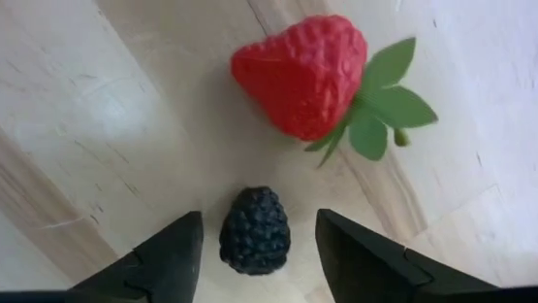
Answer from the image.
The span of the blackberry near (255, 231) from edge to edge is 2.3 centimetres.
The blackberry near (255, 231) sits 9.9 centimetres from the camera.
